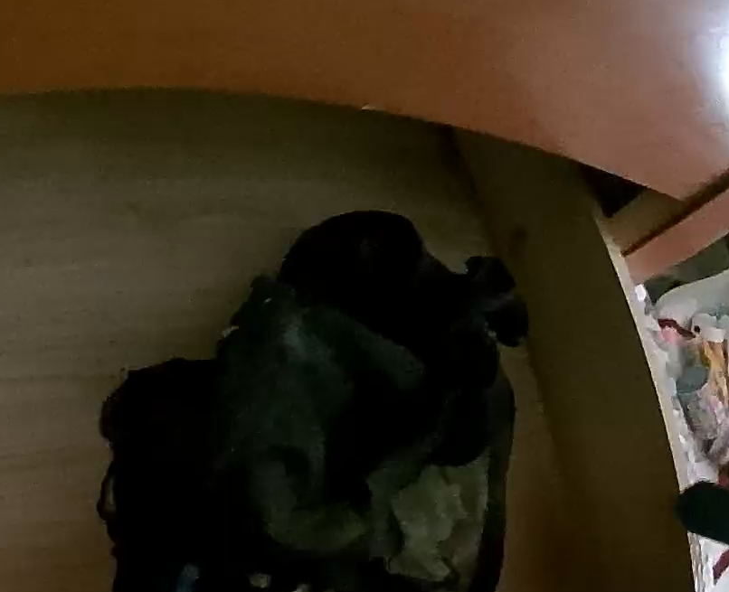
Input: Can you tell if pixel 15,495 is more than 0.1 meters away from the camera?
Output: yes
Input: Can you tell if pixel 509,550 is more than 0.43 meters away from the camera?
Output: no
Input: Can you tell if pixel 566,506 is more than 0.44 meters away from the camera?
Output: no
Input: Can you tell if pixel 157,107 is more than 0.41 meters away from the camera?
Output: no
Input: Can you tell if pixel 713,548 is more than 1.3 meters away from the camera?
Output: no
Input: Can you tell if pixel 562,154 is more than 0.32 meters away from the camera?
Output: no
